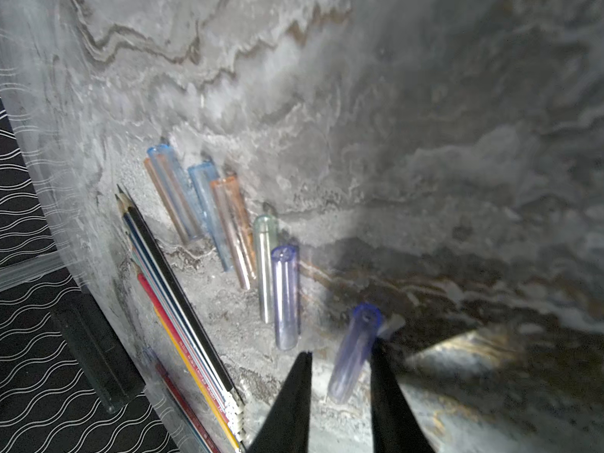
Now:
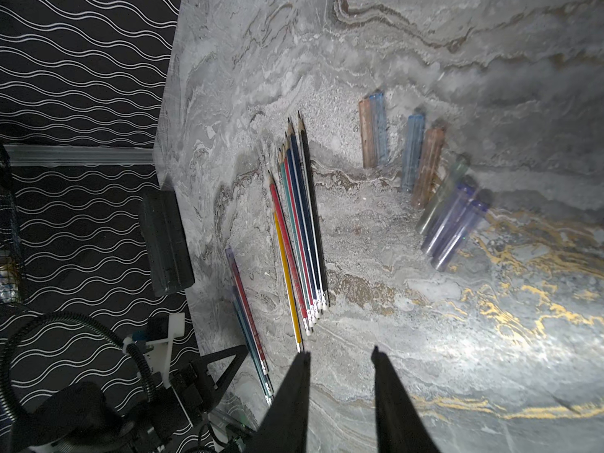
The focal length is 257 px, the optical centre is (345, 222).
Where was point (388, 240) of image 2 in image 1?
[253, 323]
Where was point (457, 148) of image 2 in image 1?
[258, 195]
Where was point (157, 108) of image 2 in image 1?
[39, 208]
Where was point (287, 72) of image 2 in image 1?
[92, 139]
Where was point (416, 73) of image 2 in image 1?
[181, 104]
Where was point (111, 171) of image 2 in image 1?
[15, 293]
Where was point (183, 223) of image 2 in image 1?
[110, 324]
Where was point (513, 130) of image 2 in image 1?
[297, 155]
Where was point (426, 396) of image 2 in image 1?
out of view
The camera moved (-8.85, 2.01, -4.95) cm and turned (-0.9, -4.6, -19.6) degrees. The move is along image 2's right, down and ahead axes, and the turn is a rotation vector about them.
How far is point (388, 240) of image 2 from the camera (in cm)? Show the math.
Same point in image 1: (253, 323)
Lens distortion: small, but non-square pixels can throw off triangulation
Estimated depth ≈ 20.0 cm
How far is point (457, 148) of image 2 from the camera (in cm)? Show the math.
Same point in image 1: (258, 195)
Lens distortion: small
Without the rotation = (258, 195) rotated by (0.9, 4.6, 19.6) degrees = (294, 168)
Shift in x = 294 − 457 = -163 px
Pixels from centre = 294 − 345 = -51 px
Depth = (focal length × move right − pixels from centre × move ahead) ÷ shift = (257 × (-8.85) − (-51) × (-4.95)) ÷ (-163) = (-2274.45 − 252.45) ÷ (-163) = -2526.9 ÷ (-163) = 15.5 cm
